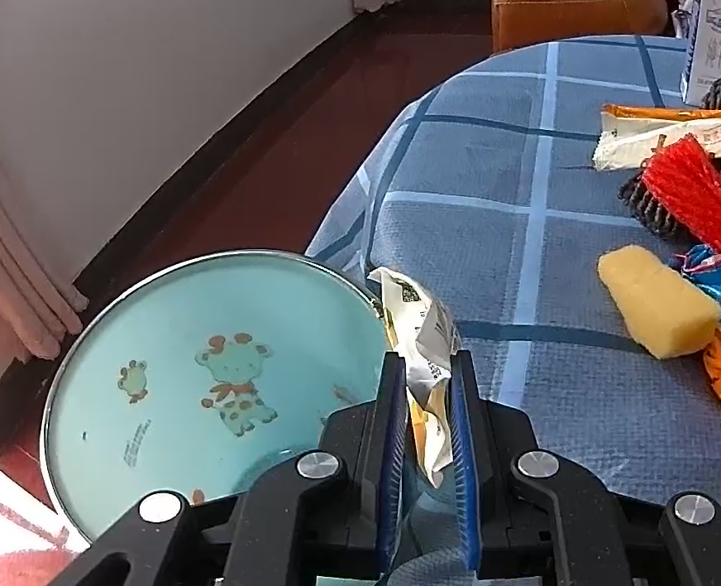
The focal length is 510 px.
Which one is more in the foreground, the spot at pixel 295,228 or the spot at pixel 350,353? spot at pixel 350,353
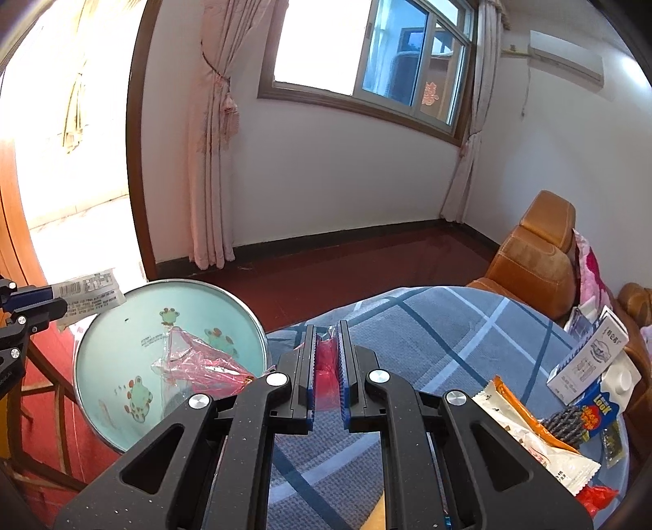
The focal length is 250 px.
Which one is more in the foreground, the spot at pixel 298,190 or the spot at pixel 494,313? spot at pixel 494,313
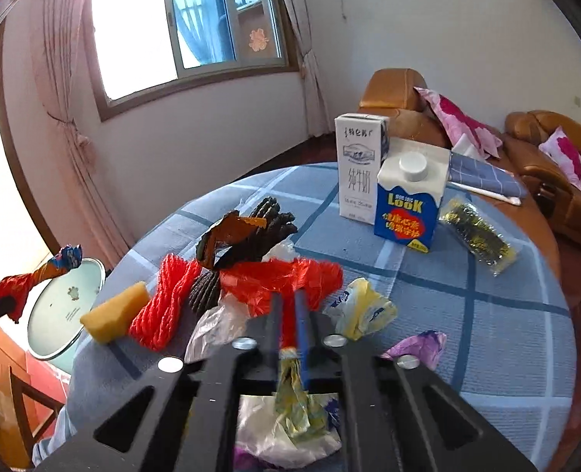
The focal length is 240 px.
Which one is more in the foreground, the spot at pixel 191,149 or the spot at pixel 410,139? spot at pixel 410,139
